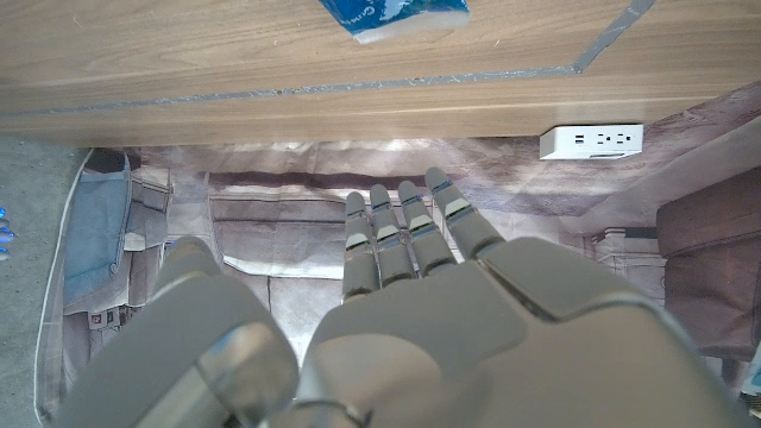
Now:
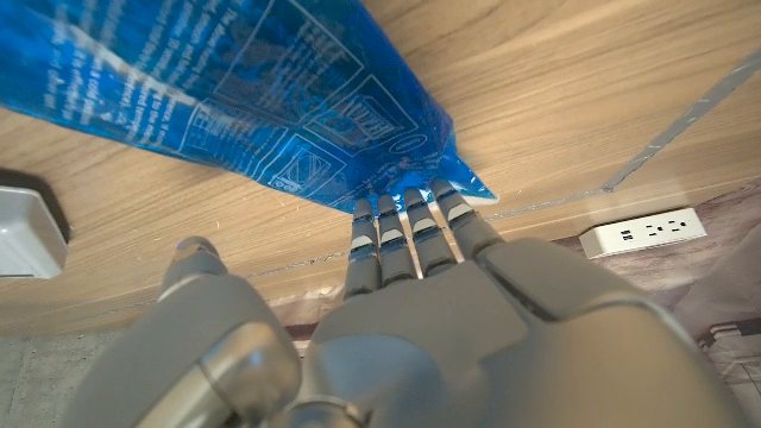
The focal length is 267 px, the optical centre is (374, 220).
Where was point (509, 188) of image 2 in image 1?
[488, 32]
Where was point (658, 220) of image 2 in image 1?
[610, 130]
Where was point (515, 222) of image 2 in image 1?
[486, 95]
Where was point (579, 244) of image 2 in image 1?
[538, 144]
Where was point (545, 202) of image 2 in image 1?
[518, 71]
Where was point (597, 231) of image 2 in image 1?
[557, 131]
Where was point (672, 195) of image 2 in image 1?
[632, 101]
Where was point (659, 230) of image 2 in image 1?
[607, 139]
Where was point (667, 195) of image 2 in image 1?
[628, 100]
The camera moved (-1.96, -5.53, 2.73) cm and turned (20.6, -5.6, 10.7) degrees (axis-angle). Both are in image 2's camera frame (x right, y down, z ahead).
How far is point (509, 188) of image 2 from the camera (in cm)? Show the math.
Match in image 1: (488, 32)
Lens distortion: small, but non-square pixels can throw off triangulation
Depth by eye: about 25.0 cm
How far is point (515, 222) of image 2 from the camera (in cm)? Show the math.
Match in image 1: (486, 95)
Lens distortion: small, but non-square pixels can throw off triangulation
Depth by eye: about 36.7 cm
